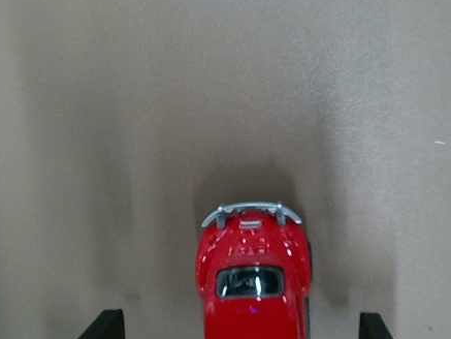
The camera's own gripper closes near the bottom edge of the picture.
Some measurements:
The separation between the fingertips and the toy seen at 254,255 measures 1.6 in.
